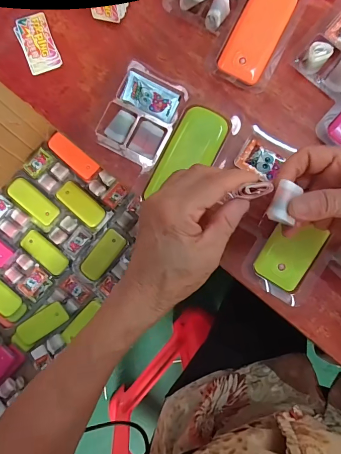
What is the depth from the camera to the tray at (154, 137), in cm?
31.1
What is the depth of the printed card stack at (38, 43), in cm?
32.5
